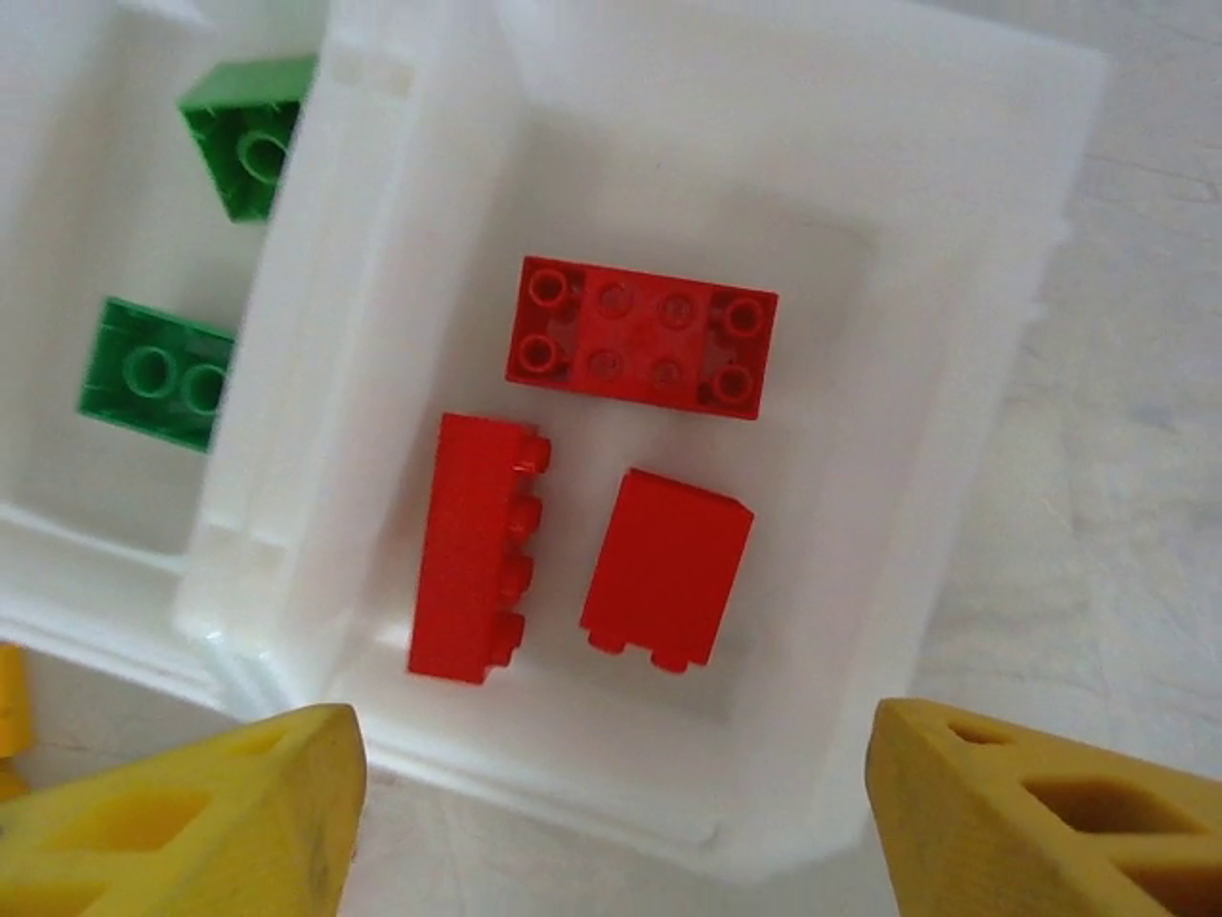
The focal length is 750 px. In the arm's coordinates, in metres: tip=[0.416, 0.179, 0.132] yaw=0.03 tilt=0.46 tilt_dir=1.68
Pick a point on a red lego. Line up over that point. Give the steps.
Red lego: at (669, 342)
Where the gripper would land: (626, 609)
Offset right in the picture ≈ 0.011 m
Offset up in the picture ≈ 0.064 m
Picture right, in the arm's axes = (cos(yaw), sin(yaw)) = (cos(0.03), sin(0.03)) = (1.000, 0.030)
Picture up, in the arm's axes = (-sin(yaw), cos(yaw)) = (-0.030, 1.000)
Move = offset right * picture right + offset up * picture up = 0.011 * (1.000, 0.030) + 0.064 * (-0.030, 1.000) = (0.009, 0.064) m
New position = tip + move = (0.416, 0.179) + (0.009, 0.064) = (0.425, 0.243) m
Length of the move = sqrt(0.009^2 + 0.064^2) = 0.065 m
Already lined up (within 0.02 m)? 0.065 >= 0.02, so no
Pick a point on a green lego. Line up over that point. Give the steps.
Green lego: at (239, 109)
Where the gripper would land: (626, 609)
Offset right in the picture ≈ -0.095 m
Offset up in the picture ≈ 0.124 m
Picture right, in the arm's axes = (cos(yaw), sin(yaw)) = (cos(0.03), sin(0.03)) = (1.000, 0.030)
Picture up, in the arm's axes = (-sin(yaw), cos(yaw)) = (-0.030, 1.000)
Move = offset right * picture right + offset up * picture up = -0.095 * (1.000, 0.030) + 0.124 * (-0.030, 1.000) = (-0.099, 0.121) m
New position = tip + move = (0.416, 0.179) + (-0.099, 0.121) = (0.317, 0.300) m
Length of the move = sqrt((-0.099)^2 + 0.121^2) = 0.156 m
Already lined up (within 0.02 m)? 0.156 >= 0.02, so no
